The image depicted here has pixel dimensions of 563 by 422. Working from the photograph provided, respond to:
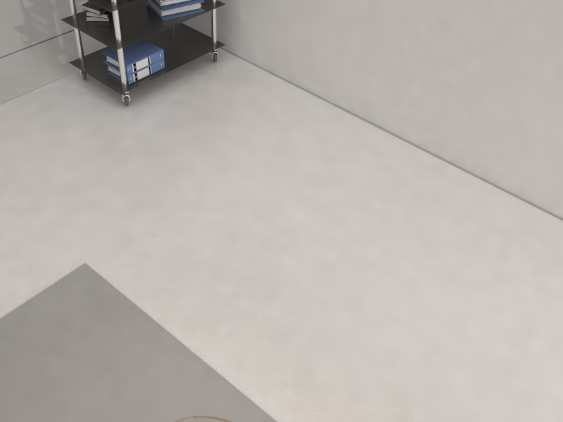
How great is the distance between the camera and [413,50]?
370 cm

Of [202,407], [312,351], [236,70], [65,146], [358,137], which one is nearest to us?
[202,407]

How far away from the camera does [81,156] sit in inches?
148

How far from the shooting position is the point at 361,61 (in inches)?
157

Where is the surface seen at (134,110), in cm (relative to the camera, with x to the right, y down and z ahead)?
(-100, -68, 414)

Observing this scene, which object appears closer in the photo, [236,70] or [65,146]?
[65,146]

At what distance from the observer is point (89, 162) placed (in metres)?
3.72

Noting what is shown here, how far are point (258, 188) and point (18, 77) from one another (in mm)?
1848

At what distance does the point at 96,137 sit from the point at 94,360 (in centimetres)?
167

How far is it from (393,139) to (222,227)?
1.40m

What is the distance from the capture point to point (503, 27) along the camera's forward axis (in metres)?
3.26

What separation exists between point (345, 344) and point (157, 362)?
2.83 ft

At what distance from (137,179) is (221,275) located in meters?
0.90

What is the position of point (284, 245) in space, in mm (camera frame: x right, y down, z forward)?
(19, 187, 3321)

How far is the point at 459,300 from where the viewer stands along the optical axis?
3118 millimetres

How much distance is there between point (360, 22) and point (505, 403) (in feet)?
7.82

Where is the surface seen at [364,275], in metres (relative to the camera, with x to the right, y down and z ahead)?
(0.43, 0.34, 3.20)

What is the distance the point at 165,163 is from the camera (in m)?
3.76

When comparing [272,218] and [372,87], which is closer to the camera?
[272,218]

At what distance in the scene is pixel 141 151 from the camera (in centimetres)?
383

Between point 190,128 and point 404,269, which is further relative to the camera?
point 190,128

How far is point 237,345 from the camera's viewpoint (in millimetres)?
2842

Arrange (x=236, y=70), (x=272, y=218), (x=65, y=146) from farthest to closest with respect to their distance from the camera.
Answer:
(x=236, y=70) > (x=65, y=146) > (x=272, y=218)
